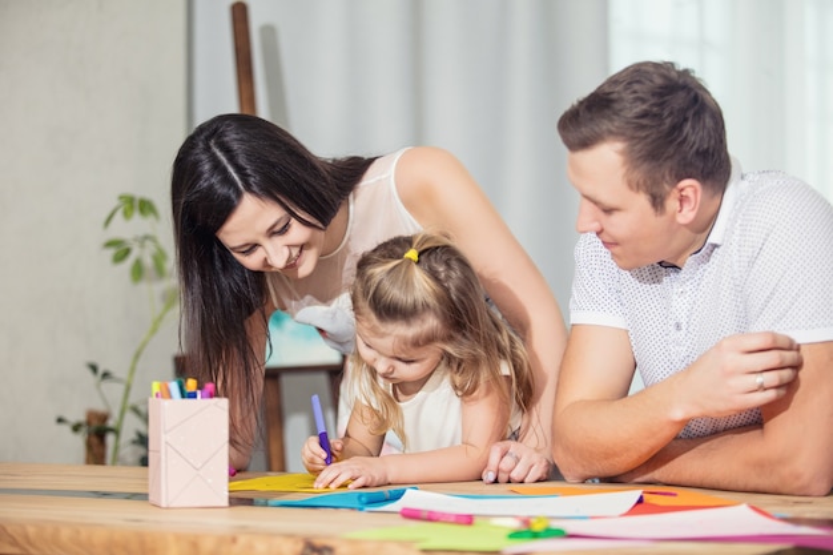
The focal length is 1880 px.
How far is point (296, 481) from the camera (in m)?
2.108
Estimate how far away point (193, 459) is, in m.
1.894
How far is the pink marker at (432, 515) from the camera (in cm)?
170.8
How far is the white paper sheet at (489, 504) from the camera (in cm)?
181.3
